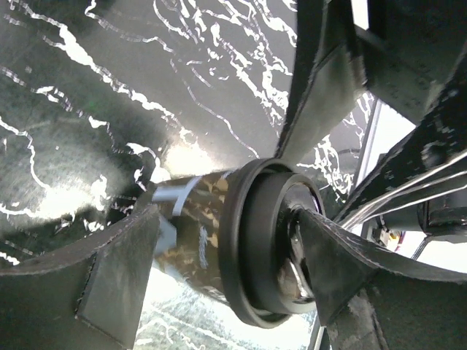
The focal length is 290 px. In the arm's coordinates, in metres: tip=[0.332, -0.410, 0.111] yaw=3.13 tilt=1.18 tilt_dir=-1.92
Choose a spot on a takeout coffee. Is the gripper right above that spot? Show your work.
Takeout coffee: at (197, 233)
Spot straight below the gripper: (230, 214)
Offset right in the picture ≈ -0.020 m
Offset up in the picture ≈ -0.010 m
Picture right, in the arm's axes = (cos(yaw), sin(yaw)) = (cos(3.13), sin(3.13)) = (-1.000, 0.012)
Picture up, in the arm's axes = (-sin(yaw), cos(yaw)) = (-0.012, -1.000)
Move = offset right × picture right + offset up × picture up = -0.020 × (-1.000, 0.012) + (-0.010) × (-0.012, -1.000) = (0.020, 0.010) m
Target = tip + move = (0.332, -0.410) + (0.020, 0.010) = (0.352, -0.400) m
Length of the move = √(0.020² + 0.010²) = 0.022 m
Lined up (within 0.02 m)? 0.022 ≥ 0.02, so no
